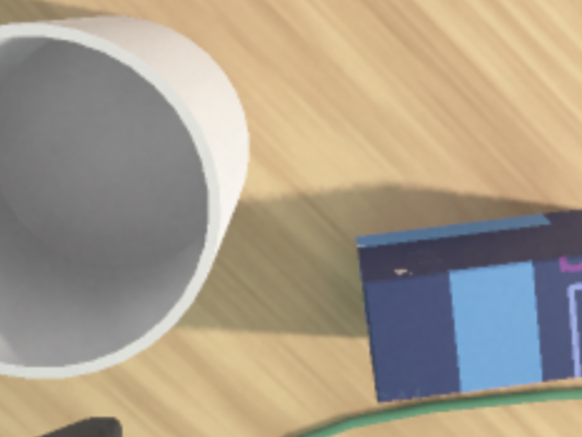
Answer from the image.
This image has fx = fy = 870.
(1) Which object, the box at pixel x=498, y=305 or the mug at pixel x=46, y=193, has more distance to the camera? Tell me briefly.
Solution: The mug is the farther one.
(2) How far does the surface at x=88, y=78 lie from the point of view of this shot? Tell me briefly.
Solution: Looks like 0.301 m.
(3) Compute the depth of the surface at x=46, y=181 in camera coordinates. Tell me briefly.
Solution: Maybe 0.310 m.
